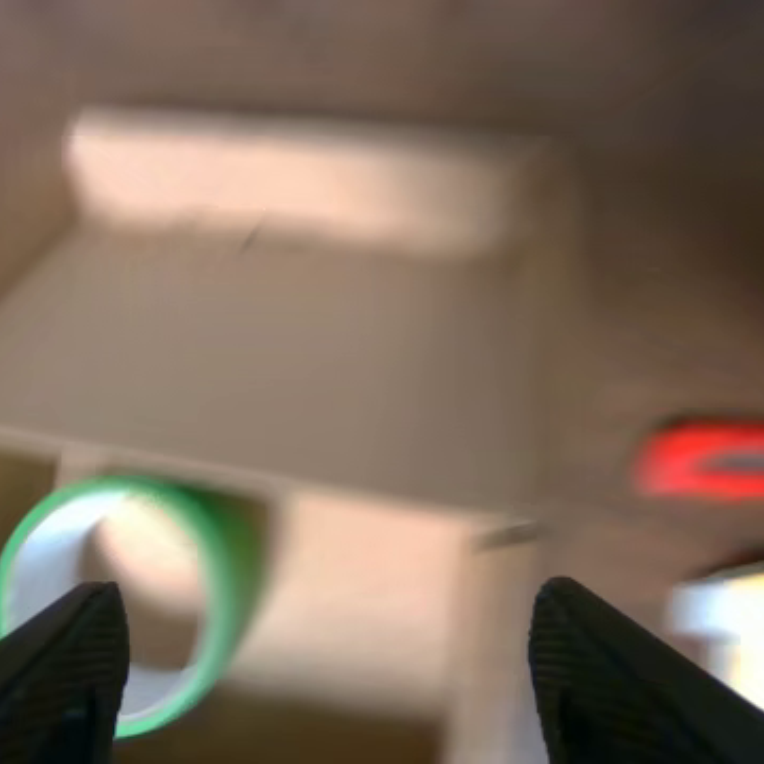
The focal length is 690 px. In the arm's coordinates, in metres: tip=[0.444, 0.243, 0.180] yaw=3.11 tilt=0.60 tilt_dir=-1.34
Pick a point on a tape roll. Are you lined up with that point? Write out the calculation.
Tape roll: at (39, 571)
Spot straight below the gripper: (408, 532)
Gap right in the picture: about -0.137 m
Gap up in the picture: about -0.015 m
Picture right, in the arm's axes = (cos(yaw), sin(yaw)) = (cos(3.11), sin(3.11)) = (-1.000, 0.032)
Picture up, in the arm's axes = (-sin(yaw), cos(yaw)) = (-0.032, -1.000)
Move = gap right * picture right + gap up * picture up = -0.137 * (-1.000, 0.032) + (-0.015) * (-0.032, -1.000) = (0.137, 0.011) m
Target = tip + move = (0.444, 0.243) + (0.137, 0.011) = (0.581, 0.254) m
Distance to move = sqrt(0.137^2 + 0.011^2) = 0.137 m
Lined up (within 0.02 m)? 0.137 >= 0.02, so no
